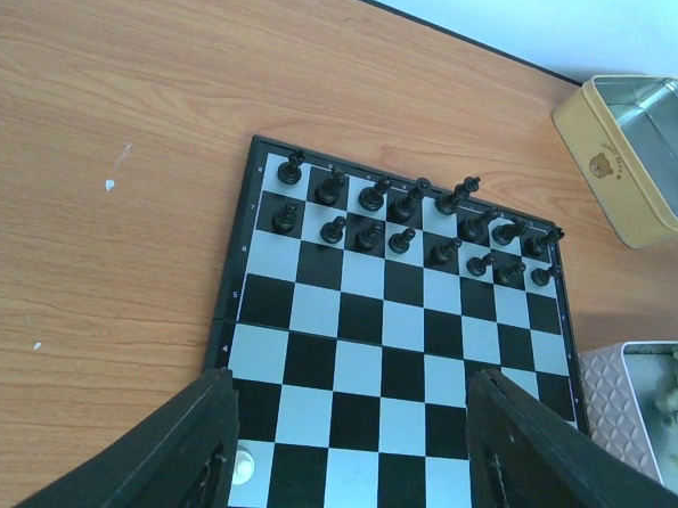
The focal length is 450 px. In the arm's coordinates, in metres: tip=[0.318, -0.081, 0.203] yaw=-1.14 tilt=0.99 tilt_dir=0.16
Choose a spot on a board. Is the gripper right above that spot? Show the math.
Board: pixel (349, 347)
Spot straight below the gripper: (233, 445)
Offset right in the picture ≈ 0.067 m
Offset up in the picture ≈ 0.059 m
Picture right, in the arm's axes = (cos(yaw), sin(yaw)) = (cos(-1.14), sin(-1.14)) = (0.418, -0.909)
Picture up, in the arm's axes = (-sin(yaw), cos(yaw)) = (0.909, 0.418)
Move = offset right × picture right + offset up × picture up = 0.067 × (0.418, -0.909) + 0.059 × (0.909, 0.418) = (0.082, -0.036) m
Goal = tip + move = (0.318, -0.081) + (0.082, -0.036) = (0.400, -0.117) m
Distance to move = √(0.082² + (-0.036)²) = 0.090 m
Lined up (within 0.02 m)? 0.090 ≥ 0.02, so no
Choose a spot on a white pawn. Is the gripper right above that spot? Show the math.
White pawn: pixel (245, 473)
Spot straight below the gripper: (233, 445)
Offset right in the picture ≈ 0.008 m
Offset up in the picture ≈ -0.014 m
Picture right, in the arm's axes = (cos(yaw), sin(yaw)) = (cos(-1.14), sin(-1.14)) = (0.418, -0.909)
Picture up, in the arm's axes = (-sin(yaw), cos(yaw)) = (0.909, 0.418)
Move = offset right × picture right + offset up × picture up = 0.008 × (0.418, -0.909) + (-0.014) × (0.909, 0.418) = (-0.009, -0.013) m
Goal = tip + move = (0.318, -0.081) + (-0.009, -0.013) = (0.309, -0.094) m
Distance to move = √((-0.009)² + (-0.013)²) = 0.016 m
Lined up (within 0.02 m)? 0.016 < 0.02, so yes
